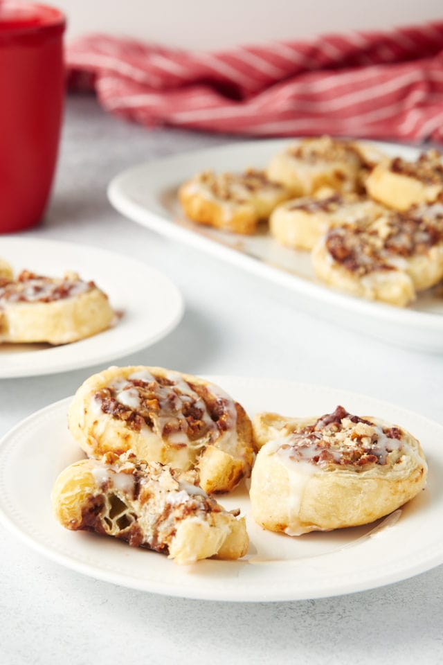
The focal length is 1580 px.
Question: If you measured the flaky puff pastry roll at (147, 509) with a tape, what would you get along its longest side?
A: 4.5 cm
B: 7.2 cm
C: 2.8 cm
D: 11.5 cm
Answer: B

